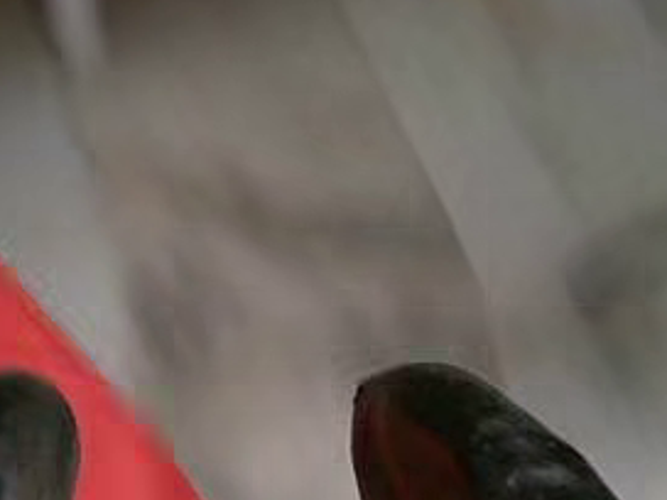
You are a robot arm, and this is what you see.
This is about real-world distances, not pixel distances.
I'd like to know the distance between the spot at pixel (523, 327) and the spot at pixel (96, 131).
approx. 0.444 m
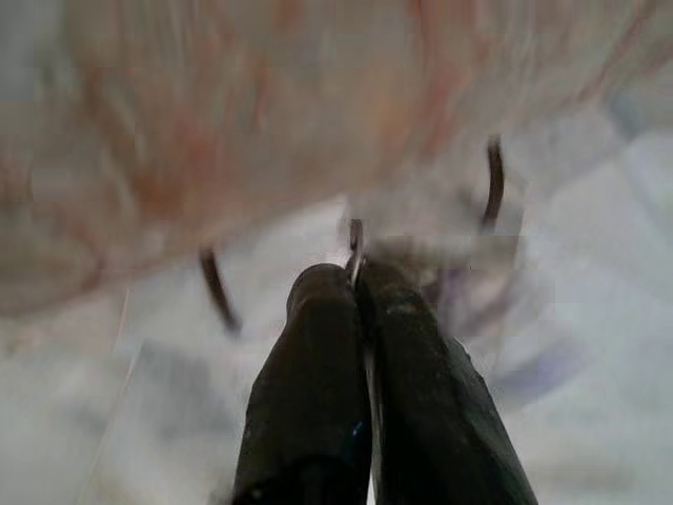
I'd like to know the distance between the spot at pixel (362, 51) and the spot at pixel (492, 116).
approx. 0.229 m
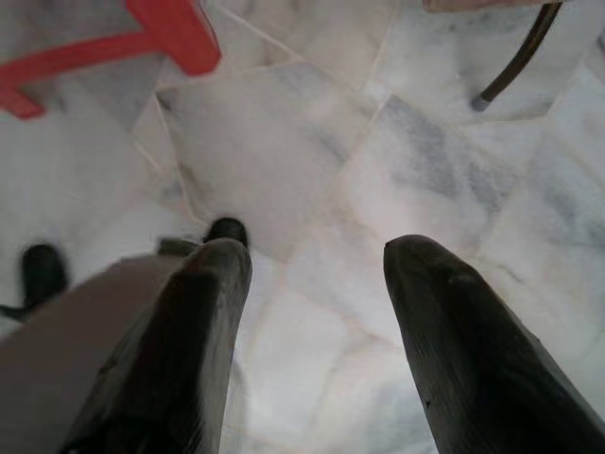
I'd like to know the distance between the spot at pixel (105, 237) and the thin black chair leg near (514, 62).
approx. 0.687 m
